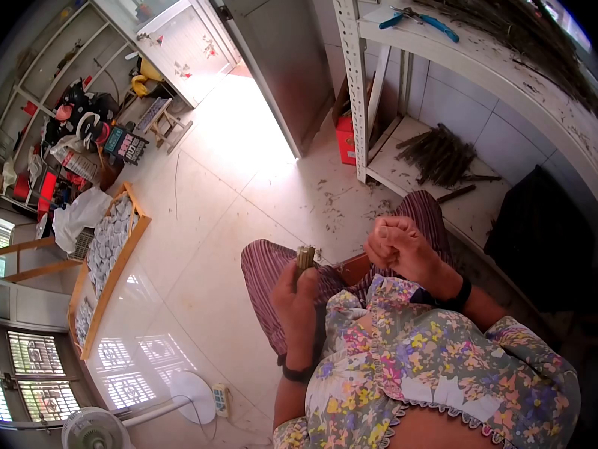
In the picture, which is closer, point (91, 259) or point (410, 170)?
point (410, 170)

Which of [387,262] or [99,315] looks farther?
[99,315]

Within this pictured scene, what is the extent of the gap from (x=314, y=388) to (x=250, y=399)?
100.4 cm

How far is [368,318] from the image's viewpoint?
328 mm

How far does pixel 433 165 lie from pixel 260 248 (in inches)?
31.59

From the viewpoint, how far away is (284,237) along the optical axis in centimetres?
113.0

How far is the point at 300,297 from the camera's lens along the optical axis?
0.292 m

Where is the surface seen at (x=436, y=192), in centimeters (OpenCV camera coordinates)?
(58.4, -14.4, 85.0)

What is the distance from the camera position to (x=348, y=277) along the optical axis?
22.54 inches

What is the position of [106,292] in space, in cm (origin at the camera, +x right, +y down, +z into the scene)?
(-157.0, 52.8, 133.1)

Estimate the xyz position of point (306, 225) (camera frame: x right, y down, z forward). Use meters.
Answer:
(0.037, 0.005, 1.126)

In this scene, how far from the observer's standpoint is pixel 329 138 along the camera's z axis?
4.144ft

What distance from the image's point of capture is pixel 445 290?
0.882 ft

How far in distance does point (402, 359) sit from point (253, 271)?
444mm

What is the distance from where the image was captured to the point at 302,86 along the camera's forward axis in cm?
96.3

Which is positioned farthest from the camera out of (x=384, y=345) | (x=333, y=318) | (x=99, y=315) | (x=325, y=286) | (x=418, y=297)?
(x=99, y=315)

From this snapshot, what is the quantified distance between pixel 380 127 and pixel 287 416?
1.218 m

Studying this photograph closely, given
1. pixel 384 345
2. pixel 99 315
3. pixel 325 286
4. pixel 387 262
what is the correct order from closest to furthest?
pixel 384 345
pixel 387 262
pixel 325 286
pixel 99 315

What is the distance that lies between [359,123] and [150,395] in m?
3.565

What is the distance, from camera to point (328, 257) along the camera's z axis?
105.2cm

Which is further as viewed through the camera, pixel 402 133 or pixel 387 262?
pixel 402 133

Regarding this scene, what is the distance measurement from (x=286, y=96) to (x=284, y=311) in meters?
0.904

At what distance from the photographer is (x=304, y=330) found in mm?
288
